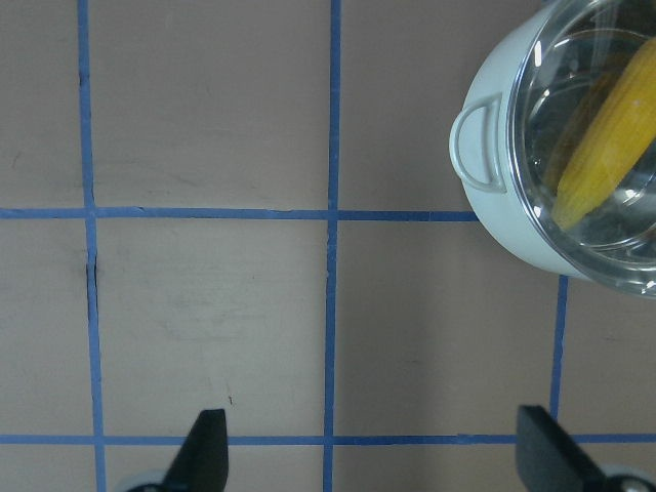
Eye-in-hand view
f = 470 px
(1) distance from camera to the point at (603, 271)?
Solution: Roughly 0.355 m.
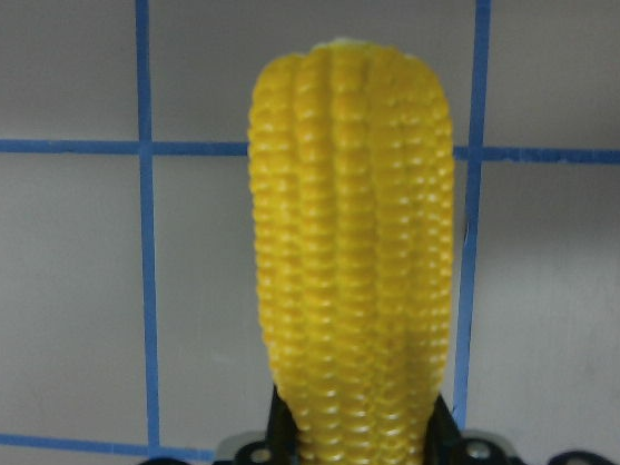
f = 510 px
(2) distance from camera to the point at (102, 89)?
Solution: Roughly 0.378 m.
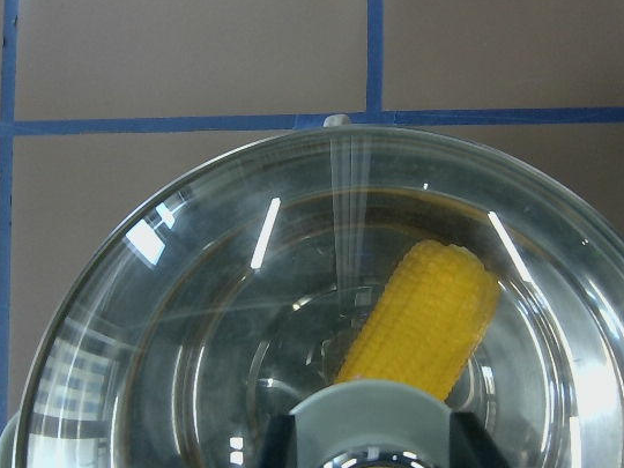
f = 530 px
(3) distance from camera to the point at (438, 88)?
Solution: Roughly 0.337 m.
